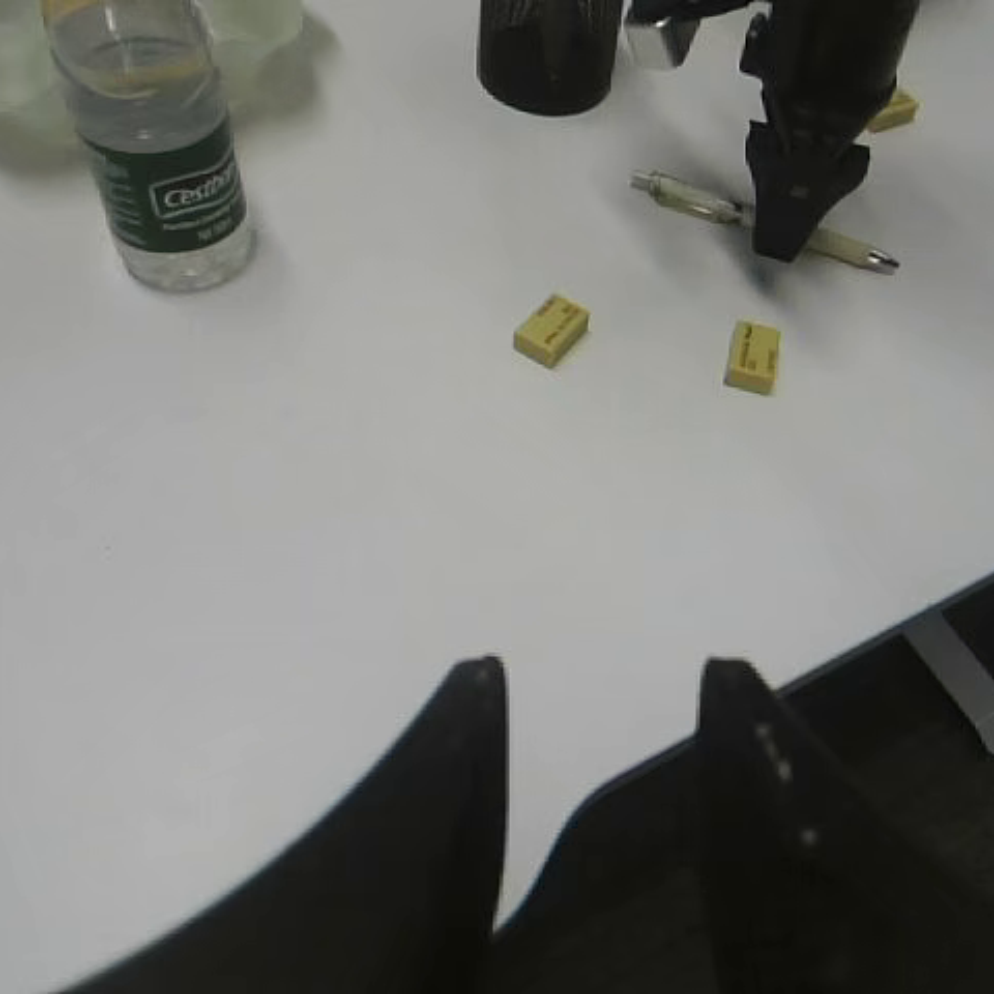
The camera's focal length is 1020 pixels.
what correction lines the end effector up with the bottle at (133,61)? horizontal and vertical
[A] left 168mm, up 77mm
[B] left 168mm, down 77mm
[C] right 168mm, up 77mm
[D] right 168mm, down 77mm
[A] left 168mm, up 77mm
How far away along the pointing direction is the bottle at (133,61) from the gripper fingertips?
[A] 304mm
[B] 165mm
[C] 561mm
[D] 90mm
[A] 304mm
